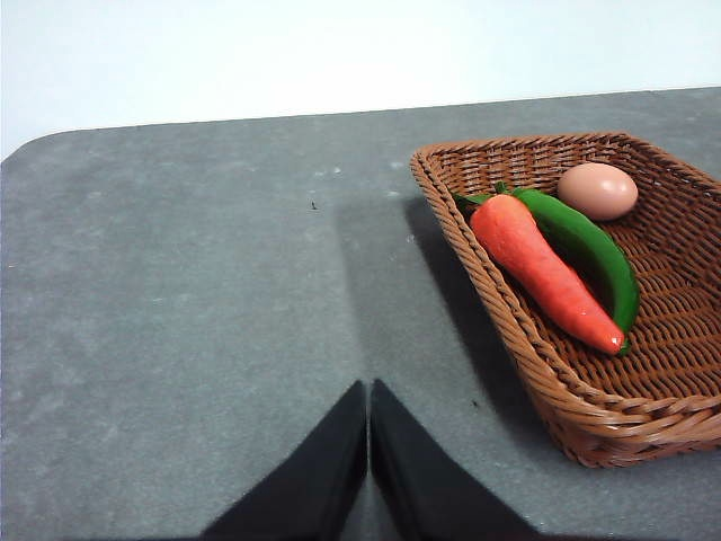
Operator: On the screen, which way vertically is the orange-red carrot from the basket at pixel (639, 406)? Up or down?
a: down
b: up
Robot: b
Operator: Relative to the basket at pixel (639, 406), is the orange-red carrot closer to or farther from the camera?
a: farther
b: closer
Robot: a
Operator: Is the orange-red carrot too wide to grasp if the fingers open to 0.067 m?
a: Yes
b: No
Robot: b
